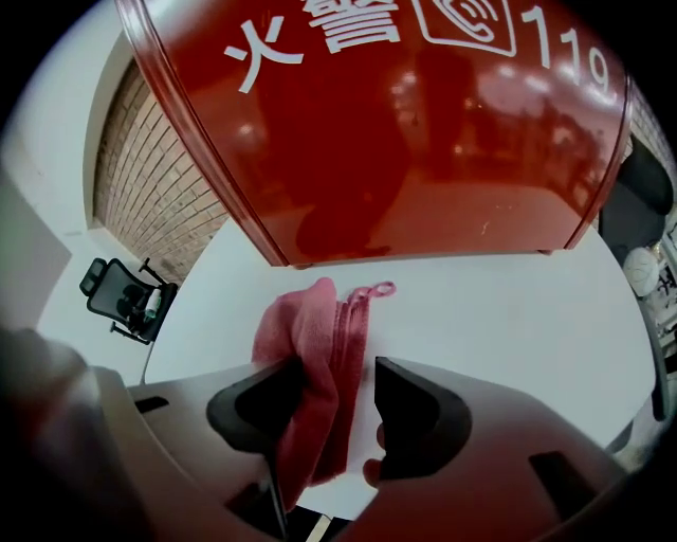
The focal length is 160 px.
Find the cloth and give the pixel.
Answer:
(307,328)

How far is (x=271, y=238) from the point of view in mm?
132

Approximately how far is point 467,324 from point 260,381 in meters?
0.140

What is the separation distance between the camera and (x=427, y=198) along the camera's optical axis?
0.087 m

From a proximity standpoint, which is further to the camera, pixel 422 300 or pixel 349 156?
pixel 422 300

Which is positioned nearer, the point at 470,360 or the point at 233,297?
the point at 470,360

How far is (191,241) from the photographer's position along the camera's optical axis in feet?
2.604

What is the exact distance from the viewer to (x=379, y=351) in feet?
0.359

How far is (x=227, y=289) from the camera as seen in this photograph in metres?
0.206

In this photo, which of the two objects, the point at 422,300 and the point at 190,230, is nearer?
the point at 422,300

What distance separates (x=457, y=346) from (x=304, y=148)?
0.530 ft

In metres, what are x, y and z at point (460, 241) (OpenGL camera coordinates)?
(0.104, 0.031, -0.109)

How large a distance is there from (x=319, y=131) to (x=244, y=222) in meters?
0.090

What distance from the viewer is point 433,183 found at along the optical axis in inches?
3.07

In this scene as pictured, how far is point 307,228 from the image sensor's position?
0.120 m

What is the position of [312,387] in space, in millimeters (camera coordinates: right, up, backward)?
(-14, -70, -91)

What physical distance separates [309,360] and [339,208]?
10.2cm

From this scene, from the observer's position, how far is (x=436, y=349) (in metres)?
0.098
